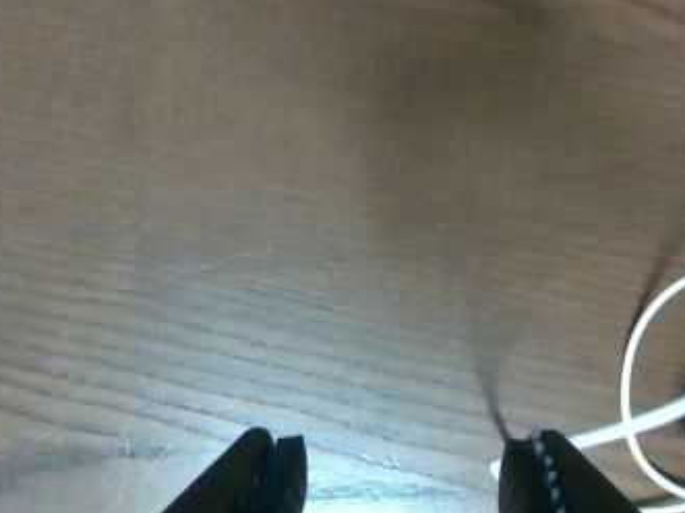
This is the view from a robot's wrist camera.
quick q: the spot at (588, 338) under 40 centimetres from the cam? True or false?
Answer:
true
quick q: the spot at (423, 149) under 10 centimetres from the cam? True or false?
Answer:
false
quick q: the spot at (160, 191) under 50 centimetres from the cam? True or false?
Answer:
true
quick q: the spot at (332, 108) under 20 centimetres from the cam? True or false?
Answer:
false
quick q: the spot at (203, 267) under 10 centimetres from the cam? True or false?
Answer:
false
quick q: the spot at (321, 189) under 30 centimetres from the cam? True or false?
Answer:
true
